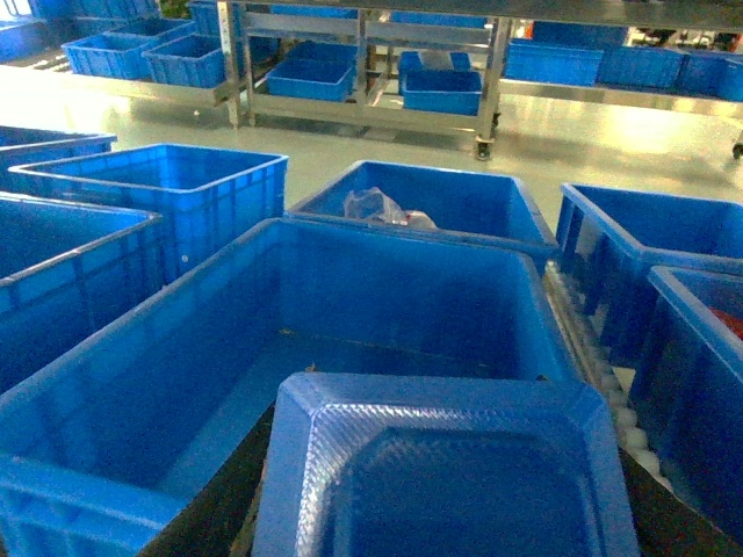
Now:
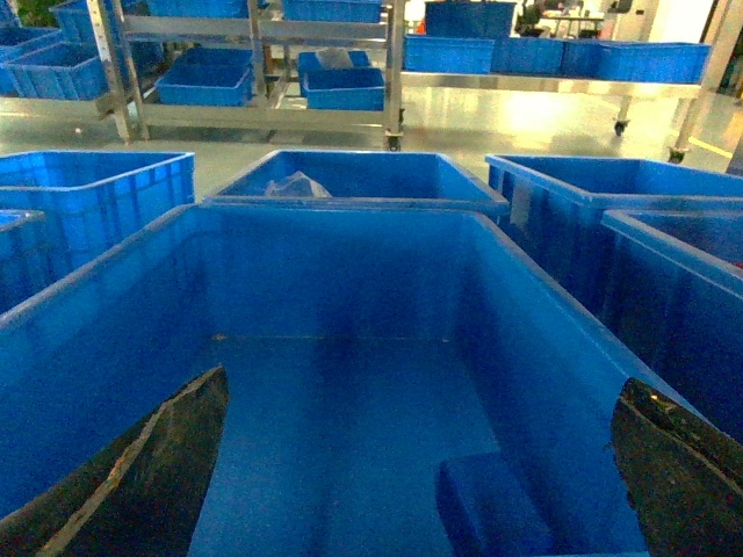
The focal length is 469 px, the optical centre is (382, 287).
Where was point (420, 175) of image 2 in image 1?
[492, 198]
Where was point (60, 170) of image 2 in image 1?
[178, 161]
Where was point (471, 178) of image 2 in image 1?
[534, 213]
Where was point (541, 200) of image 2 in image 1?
[601, 241]
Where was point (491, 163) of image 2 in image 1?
[565, 193]
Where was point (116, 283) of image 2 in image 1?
[209, 289]
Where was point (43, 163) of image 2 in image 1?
[165, 154]
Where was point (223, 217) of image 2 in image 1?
[301, 233]
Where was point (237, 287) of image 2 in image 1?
[305, 292]
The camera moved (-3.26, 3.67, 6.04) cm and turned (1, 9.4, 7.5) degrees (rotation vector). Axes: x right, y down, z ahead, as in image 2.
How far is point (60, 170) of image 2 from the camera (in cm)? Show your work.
In image 1: (178, 161)
Lens distortion: small
With the camera's turn undone = (178, 161) rotated by (-1, -9.4, -7.5) degrees = (64, 194)
Shift in y = 194 - 170 = 24 px
Pixels from centre = 194 - 287 = -93 px
Depth = (focal length * move down - pixels from centre * move ahead) / shift = (469 * 3.67 - (-93) * 6.04) / 24 = (1721.23 - (-561.72)) / 24 = 2282.95 / 24 = 95.1 cm
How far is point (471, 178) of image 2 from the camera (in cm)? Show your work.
In image 1: (534, 213)
Lens distortion: small
With the camera's turn undone = (534, 213) rotated by (-1, -9.4, -7.5) degrees = (443, 210)
Shift in y = 210 - 178 = 32 px
Pixels from centre = 210 - 287 = -77 px
Depth = (focal length * move down - pixels from centre * move ahead) / shift = (469 * 3.67 - (-77) * 6.04) / 32 = (1721.23 - (-465.08)) / 32 = 2186.31 / 32 = 68.3 cm
